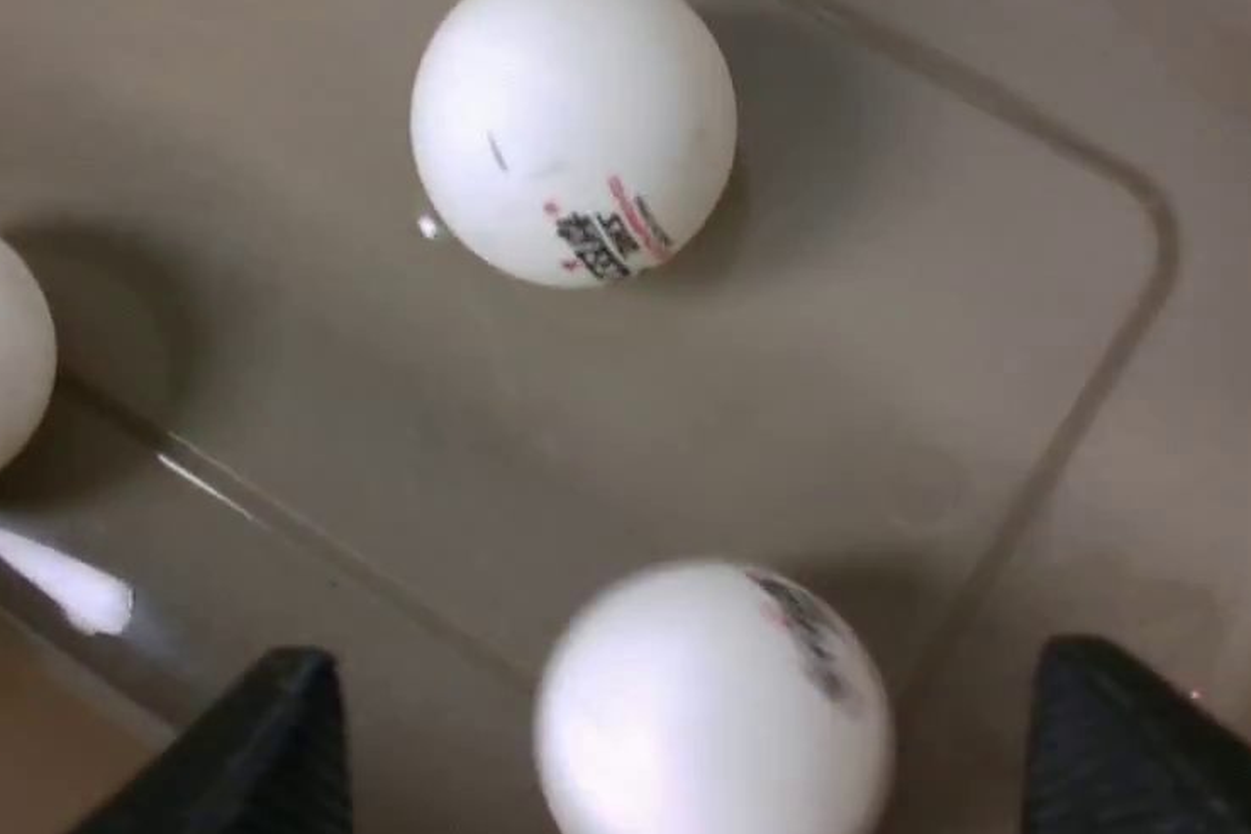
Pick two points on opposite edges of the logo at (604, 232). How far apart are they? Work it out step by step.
True size ~ 1.1 cm
Edge pixels: (567, 247), (651, 215)
Size in pixels = sqrt((651 - 567)**2 + (247 - 215)**2) = 90 px
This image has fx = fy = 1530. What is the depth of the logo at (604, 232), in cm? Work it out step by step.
Distance = focal length * true size / size in pixels = 1530 * 1.1 / 90 = 18.7 cm
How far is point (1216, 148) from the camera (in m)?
0.196
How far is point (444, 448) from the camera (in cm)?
20.3
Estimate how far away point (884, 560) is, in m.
0.195
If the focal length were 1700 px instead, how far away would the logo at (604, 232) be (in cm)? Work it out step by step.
Distance = focal length * true size / size in pixels = 1700 * 1.1 / 90 = 20.8 cm
